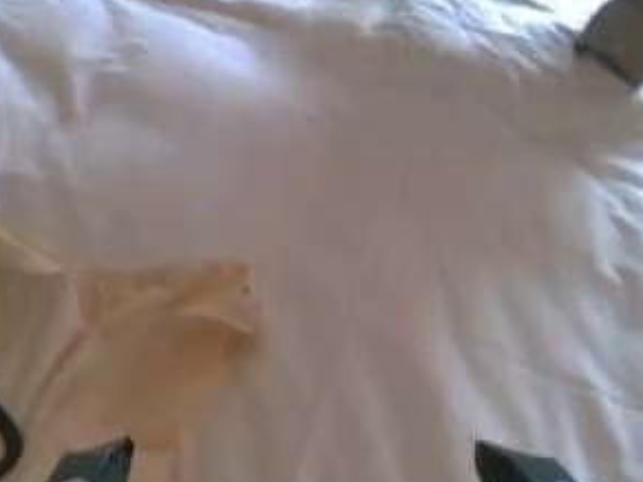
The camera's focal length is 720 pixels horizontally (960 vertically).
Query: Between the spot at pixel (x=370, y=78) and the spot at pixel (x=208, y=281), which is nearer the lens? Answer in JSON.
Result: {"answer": "spot at pixel (x=208, y=281)"}
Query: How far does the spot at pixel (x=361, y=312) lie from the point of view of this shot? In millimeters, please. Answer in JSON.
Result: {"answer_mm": 615}
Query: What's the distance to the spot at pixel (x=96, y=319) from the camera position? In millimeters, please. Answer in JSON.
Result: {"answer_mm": 537}
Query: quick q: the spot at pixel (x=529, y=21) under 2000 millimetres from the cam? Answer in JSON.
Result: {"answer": true}
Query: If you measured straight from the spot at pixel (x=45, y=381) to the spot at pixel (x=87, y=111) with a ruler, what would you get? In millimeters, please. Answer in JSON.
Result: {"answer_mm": 346}
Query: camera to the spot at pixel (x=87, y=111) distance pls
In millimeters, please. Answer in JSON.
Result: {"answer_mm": 775}
